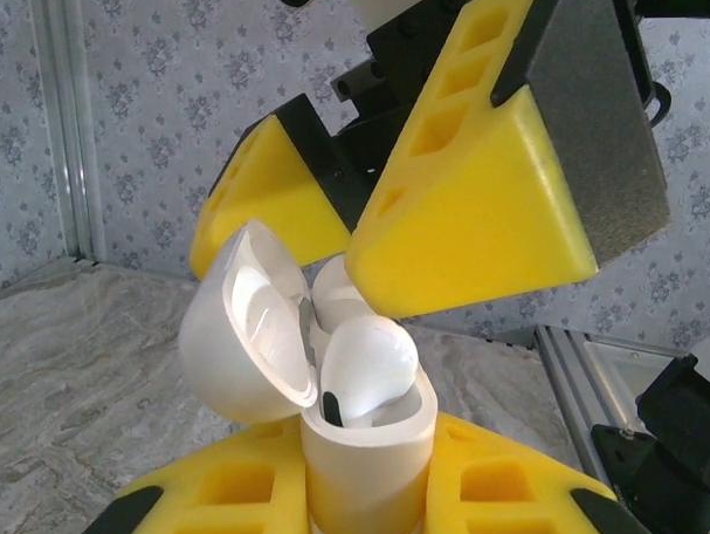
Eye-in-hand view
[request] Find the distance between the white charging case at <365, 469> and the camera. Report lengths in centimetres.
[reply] About 6.2 centimetres.
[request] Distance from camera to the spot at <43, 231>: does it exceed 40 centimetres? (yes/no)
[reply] yes
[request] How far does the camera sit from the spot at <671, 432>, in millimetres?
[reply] 355 millimetres from the camera.
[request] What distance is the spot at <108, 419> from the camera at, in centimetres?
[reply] Somewhere near 42.3 centimetres.
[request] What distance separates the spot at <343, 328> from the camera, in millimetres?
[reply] Its depth is about 71 millimetres.
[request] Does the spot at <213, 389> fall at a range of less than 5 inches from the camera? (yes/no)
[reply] yes
